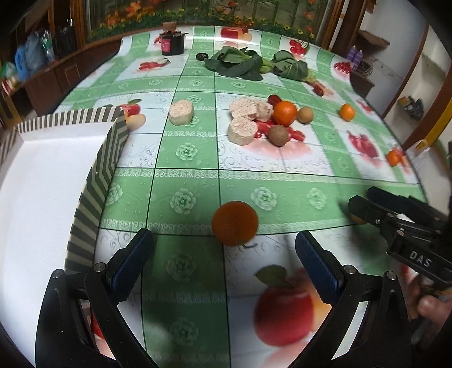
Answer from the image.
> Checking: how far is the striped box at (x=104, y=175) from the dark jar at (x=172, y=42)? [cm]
36.6 cm
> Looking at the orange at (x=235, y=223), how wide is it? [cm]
3.1 cm
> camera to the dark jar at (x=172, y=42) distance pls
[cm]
29.3 cm
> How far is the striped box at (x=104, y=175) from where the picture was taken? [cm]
12.2 cm
